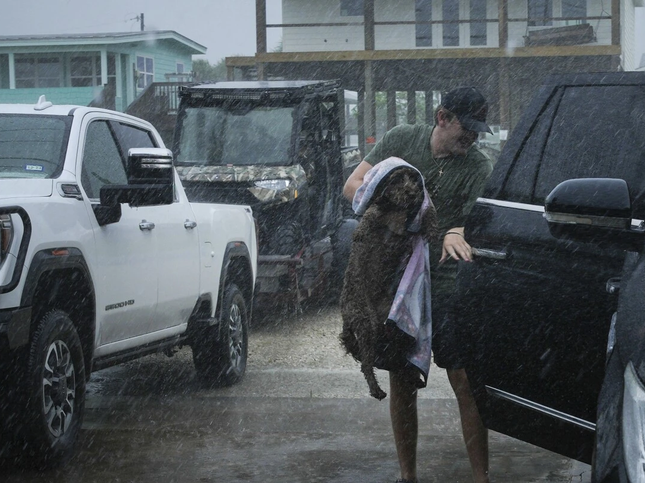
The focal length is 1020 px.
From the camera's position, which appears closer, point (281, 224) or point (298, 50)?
point (281, 224)

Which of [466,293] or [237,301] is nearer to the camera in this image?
[466,293]

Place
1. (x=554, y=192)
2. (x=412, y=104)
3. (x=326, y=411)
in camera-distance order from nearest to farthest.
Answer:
(x=554, y=192) < (x=326, y=411) < (x=412, y=104)

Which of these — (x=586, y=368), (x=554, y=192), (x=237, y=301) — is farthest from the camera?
(x=237, y=301)

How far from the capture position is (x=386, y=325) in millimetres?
4583

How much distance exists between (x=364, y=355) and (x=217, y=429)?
2.00 metres

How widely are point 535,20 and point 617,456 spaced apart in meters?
23.8

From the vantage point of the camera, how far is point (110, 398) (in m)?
7.45

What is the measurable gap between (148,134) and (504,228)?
3.87 m

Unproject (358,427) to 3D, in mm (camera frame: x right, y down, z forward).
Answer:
(222, 1165, 6417)

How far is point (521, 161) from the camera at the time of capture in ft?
15.2

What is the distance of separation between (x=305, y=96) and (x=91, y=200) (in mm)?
6544

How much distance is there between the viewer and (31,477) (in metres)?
5.18

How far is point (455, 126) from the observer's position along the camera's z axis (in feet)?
16.2

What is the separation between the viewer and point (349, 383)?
7.88 metres

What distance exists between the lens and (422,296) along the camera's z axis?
15.3 ft

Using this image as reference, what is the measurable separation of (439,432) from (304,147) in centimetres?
634

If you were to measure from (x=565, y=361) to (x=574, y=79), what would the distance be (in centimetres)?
137

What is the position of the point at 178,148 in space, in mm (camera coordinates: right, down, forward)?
(-1740, -1125, 12339)

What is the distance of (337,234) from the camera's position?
1244cm

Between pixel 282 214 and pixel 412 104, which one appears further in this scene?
pixel 412 104

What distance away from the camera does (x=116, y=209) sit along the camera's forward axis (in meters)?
5.95

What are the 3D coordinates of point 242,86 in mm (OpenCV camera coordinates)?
(-979, -1897, 12443)
